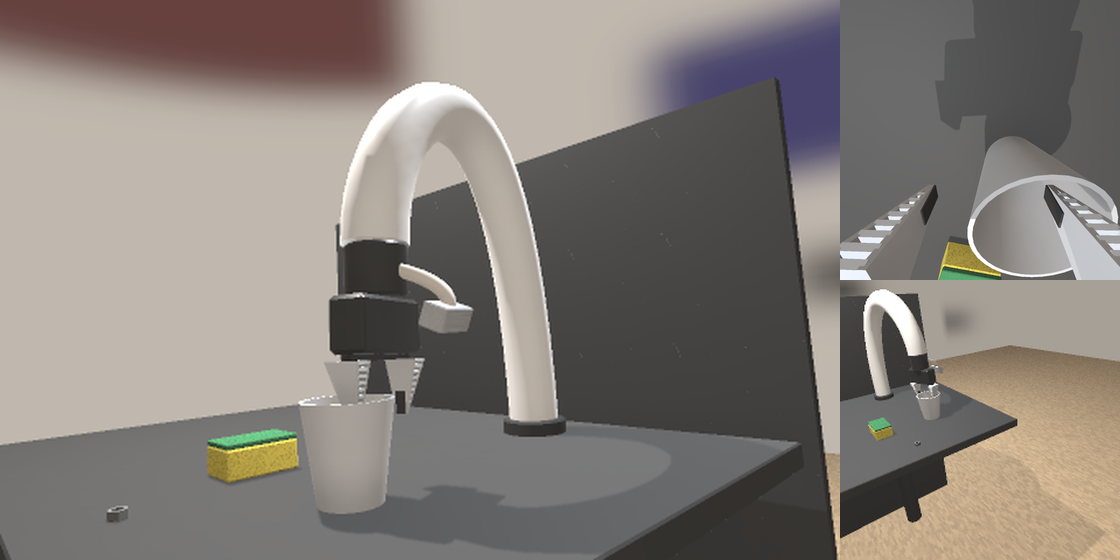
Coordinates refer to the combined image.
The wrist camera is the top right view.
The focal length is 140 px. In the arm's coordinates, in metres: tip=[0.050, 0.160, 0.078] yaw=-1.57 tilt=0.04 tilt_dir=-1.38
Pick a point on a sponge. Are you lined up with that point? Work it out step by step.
Sponge: at (964, 265)
Going straight down, the gripper lands at: (987, 167)
Gap right in the image ≈ -0.036 m
Gap up in the image ≈ -0.173 m
Image right, in the arm's axes = (cos(yaw), sin(yaw)) = (cos(-1.57), sin(-1.57)) = (0.001, -1.000)
Image up, in the arm's axes = (-sin(yaw), cos(yaw)) = (1.000, 0.001)
Move = gap right × image right + gap up × image up = -0.036 × (0.001, -1.000) + (-0.173) × (1.000, 0.001) = (-0.173, 0.036) m
Target = tip + move = (0.050, 0.160) + (-0.173, 0.036) = (-0.123, 0.196) m
Length of the move = √((-0.173)² + 0.036²) = 0.177 m
Lined up (within 0.02 m)? 0.177 ≥ 0.02, so no
